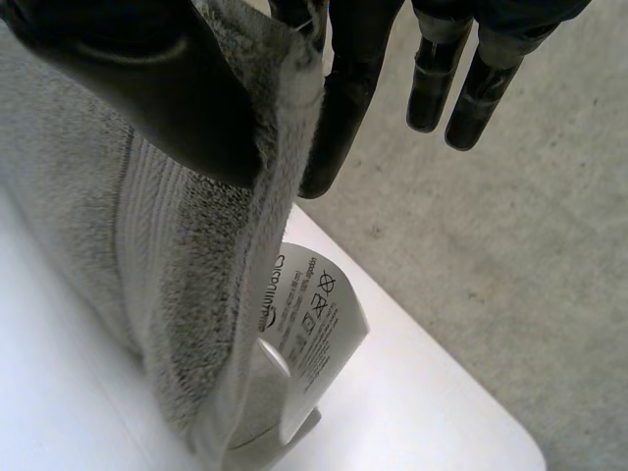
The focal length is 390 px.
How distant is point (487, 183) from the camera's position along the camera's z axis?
0.637 metres

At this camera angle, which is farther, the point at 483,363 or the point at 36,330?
the point at 483,363

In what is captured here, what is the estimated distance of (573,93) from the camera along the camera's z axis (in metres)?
0.570

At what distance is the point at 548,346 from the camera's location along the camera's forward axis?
0.605 metres

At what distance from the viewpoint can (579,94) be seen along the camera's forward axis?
0.567m

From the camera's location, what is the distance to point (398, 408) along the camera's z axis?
0.457m

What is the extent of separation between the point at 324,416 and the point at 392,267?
39.5 centimetres

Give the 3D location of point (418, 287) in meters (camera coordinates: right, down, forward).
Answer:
(0.196, 0.100, 0.704)

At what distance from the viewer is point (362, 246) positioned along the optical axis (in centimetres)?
75.5

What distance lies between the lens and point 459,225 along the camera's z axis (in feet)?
2.173

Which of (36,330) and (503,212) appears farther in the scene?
(503,212)

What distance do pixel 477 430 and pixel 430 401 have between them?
0.289 feet

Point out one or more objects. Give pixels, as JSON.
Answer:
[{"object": "white care label", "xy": [308, 314]}]

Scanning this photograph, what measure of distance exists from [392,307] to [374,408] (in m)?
0.282

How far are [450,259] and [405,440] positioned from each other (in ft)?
1.119

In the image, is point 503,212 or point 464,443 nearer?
point 464,443

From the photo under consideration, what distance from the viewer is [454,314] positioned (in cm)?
67.4

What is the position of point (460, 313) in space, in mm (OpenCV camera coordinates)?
(260, 141, 669)
